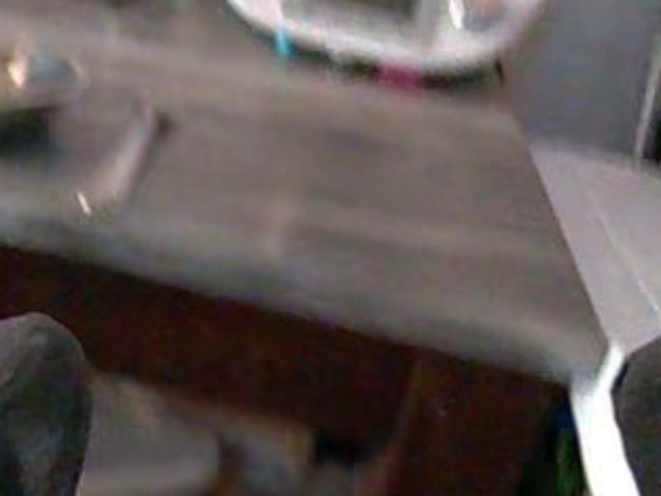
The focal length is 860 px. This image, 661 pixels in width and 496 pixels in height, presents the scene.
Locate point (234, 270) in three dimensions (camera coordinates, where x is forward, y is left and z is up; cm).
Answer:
(37.3, 4.2, -1.0)

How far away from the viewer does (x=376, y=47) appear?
729mm

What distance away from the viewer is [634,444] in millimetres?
99

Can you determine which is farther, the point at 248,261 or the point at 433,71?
the point at 433,71

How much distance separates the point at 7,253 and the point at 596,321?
266mm

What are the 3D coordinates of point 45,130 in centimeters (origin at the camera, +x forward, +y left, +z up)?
(45.1, 15.1, 6.2)

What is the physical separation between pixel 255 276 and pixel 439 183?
182 millimetres

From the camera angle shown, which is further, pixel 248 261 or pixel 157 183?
pixel 157 183

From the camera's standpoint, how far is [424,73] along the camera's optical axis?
745 mm

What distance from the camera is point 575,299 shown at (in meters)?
0.410

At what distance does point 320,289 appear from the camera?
372mm

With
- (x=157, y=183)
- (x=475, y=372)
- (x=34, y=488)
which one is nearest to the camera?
(x=34, y=488)

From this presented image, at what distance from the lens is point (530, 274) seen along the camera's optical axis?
1.397 feet

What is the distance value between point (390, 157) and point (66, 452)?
46.5 centimetres

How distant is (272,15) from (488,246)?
1.206 feet

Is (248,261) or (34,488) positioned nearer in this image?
(34,488)

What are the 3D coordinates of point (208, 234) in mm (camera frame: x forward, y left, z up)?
(386, 55, 6)

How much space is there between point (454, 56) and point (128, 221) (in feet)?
1.405

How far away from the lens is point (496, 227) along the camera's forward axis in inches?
18.57

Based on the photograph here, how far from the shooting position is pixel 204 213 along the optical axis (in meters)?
0.407

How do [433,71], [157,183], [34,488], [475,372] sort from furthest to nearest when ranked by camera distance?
[433,71] > [157,183] > [475,372] > [34,488]

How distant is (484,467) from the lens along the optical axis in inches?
15.28

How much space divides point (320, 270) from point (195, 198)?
0.079 m
